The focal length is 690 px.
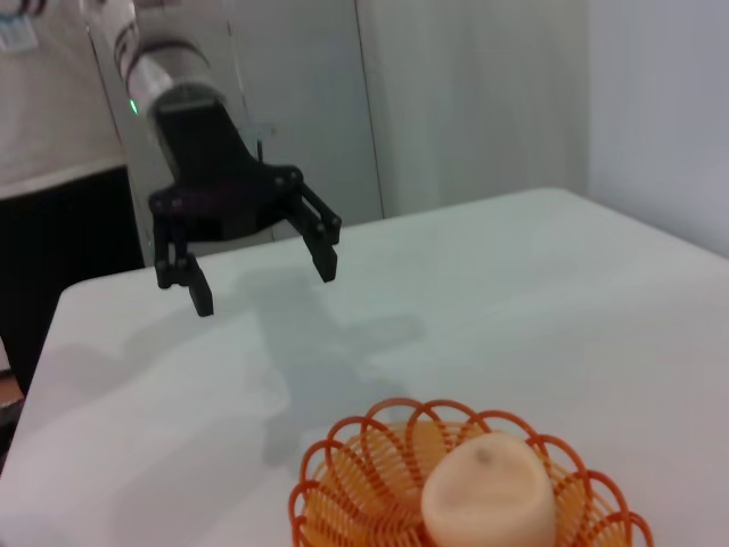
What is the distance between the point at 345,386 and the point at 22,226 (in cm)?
72.6

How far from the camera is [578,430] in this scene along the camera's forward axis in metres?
0.440

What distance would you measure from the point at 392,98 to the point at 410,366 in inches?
46.03

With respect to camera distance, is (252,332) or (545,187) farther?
(545,187)

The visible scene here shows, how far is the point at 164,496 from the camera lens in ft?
1.375

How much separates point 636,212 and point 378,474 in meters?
0.573

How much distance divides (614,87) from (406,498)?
0.614 m

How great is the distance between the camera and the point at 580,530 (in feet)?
1.000

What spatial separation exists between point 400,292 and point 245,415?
22.1cm

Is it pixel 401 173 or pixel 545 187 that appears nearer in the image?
pixel 545 187

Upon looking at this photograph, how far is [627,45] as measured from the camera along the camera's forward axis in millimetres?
763

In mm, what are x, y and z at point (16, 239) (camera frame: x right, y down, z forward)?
(-524, -53, 1027)

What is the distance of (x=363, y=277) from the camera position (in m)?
0.699

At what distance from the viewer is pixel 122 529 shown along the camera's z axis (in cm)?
39.5

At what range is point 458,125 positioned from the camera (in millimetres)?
1261

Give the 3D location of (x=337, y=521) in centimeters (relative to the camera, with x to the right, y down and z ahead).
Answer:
(-1.6, 11.5, 32.4)

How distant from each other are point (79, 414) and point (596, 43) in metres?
0.678

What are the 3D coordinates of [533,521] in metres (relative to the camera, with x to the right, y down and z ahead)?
(0.064, 0.098, 0.277)

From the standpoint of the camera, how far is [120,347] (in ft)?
1.994

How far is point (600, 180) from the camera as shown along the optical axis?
2.845 ft

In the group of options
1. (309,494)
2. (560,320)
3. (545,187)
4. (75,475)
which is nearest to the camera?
(309,494)

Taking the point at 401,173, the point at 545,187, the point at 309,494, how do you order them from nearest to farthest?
the point at 309,494 < the point at 545,187 < the point at 401,173
